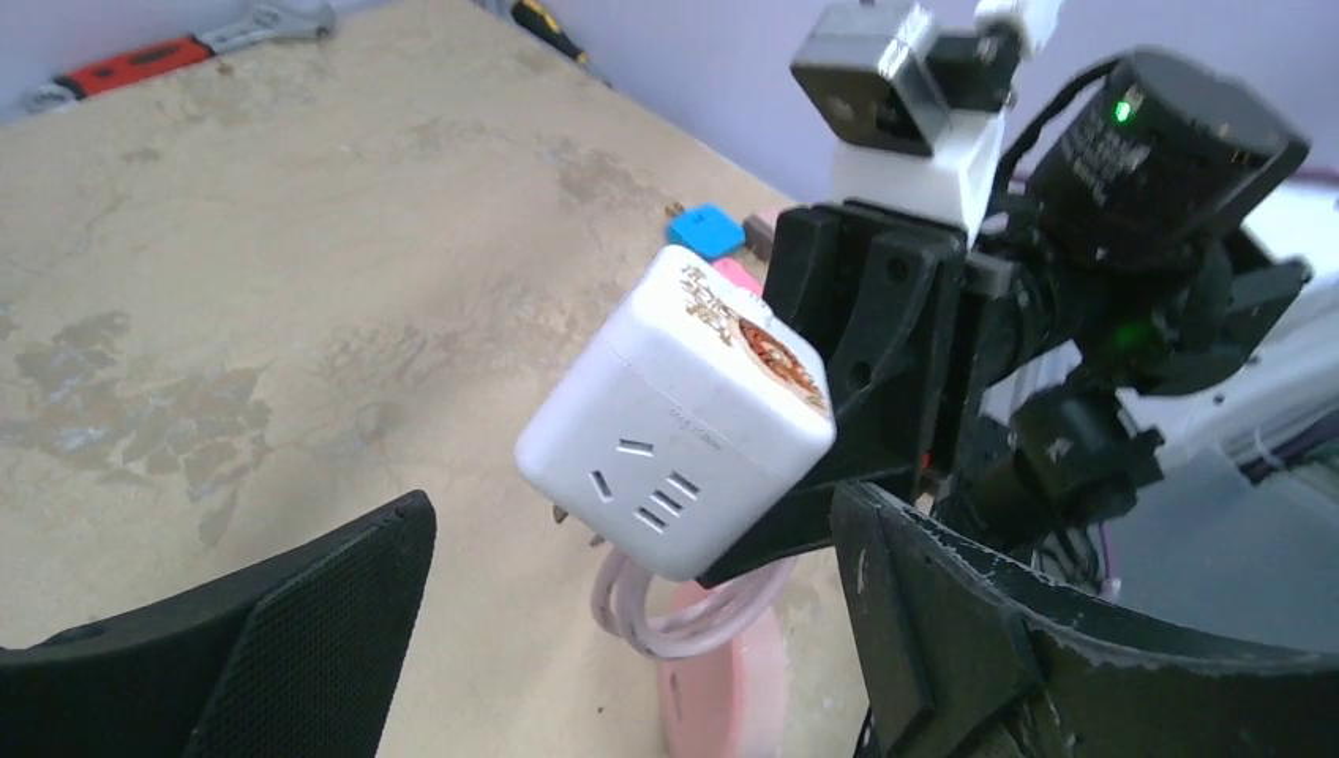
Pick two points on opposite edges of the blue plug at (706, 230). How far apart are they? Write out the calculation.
True size ≈ 6.3 cm
Endpoints: (677, 216), (739, 246)
Size in the image = √((739 − 677)² + (246 − 216)²) = 69 px
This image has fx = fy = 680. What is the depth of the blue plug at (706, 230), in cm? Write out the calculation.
Distance = focal length × true size ÷ size in the image = 680 × 6.3 ÷ 69 = 62.1 cm
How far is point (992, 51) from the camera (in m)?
0.180
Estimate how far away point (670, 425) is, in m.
0.150
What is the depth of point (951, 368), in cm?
22.3
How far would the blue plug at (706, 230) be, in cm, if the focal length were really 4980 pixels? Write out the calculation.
Distance = focal length × true size ÷ size in the image = 4980 × 6.3 ÷ 69 = 454.7 cm
